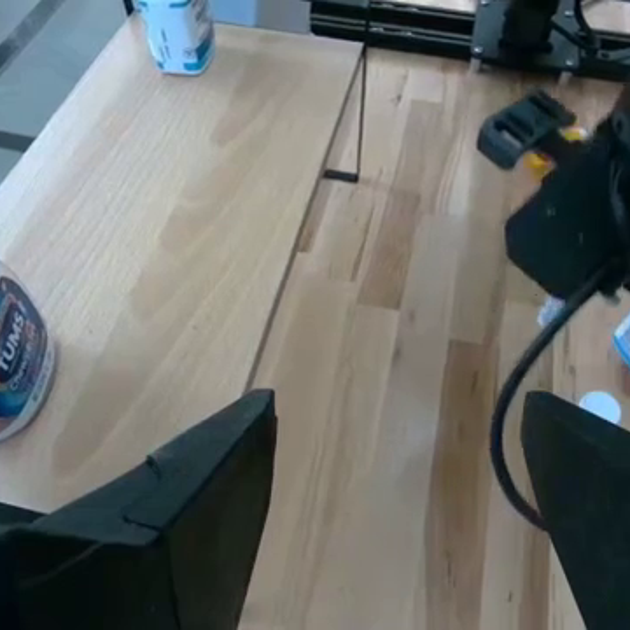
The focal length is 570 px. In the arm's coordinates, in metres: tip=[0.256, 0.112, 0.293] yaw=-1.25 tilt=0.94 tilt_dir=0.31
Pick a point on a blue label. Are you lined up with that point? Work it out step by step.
Blue label: pixel (7, 357)
Where the gripper would land, going straight down: (370, 617)
Offset right in the picture: about -0.160 m
Offset up in the picture: about 0.075 m
Picture right, in the arm's axes = (cos(yaw), sin(yaw)) = (cos(-1.25), sin(-1.25)) = (0.315, -0.949)
Picture up, in the arm's axes = (-sin(yaw), cos(yaw)) = (0.949, 0.315)
Move = offset right * picture right + offset up * picture up = -0.160 * (0.315, -0.949) + 0.075 * (0.949, 0.315) = (0.021, 0.175) m
New position = tip + move = (0.256, 0.112) + (0.021, 0.175) = (0.277, 0.287) m
Distance to move = sqrt(0.021^2 + 0.175^2) = 0.176 m
Lined up (within 0.02 m)? 0.176 >= 0.02, so no
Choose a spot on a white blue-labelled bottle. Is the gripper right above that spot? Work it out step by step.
White blue-labelled bottle: pixel (174, 28)
Where the gripper would land, going straight down: (370, 617)
Offset right in the picture: about -0.139 m
Offset up in the picture: about 0.341 m
Picture right, in the arm's axes = (cos(yaw), sin(yaw)) = (cos(-1.25), sin(-1.25)) = (0.315, -0.949)
Picture up, in the arm's axes = (-sin(yaw), cos(yaw)) = (0.949, 0.315)
Move = offset right * picture right + offset up * picture up = -0.139 * (0.315, -0.949) + 0.341 * (0.949, 0.315) = (0.280, 0.239) m
New position = tip + move = (0.256, 0.112) + (0.280, 0.239) = (0.536, 0.351) m
Distance to move = sqrt(0.280^2 + 0.239^2) = 0.368 m
Lined up (within 0.02 m)? 0.368 >= 0.02, so no
